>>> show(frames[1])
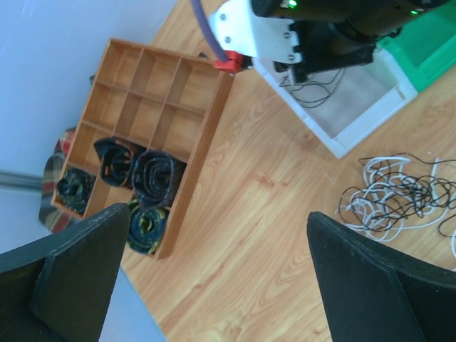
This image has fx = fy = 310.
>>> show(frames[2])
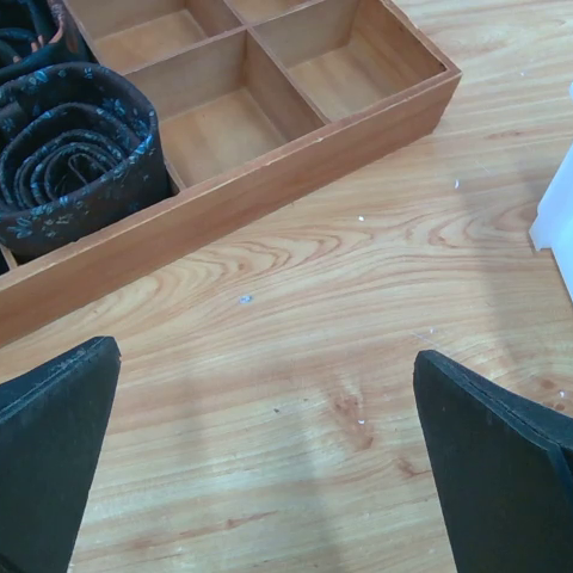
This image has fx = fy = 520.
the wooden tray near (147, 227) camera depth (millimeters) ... 243
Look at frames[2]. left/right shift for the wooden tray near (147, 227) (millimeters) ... left by 58
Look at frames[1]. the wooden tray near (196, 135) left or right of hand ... left
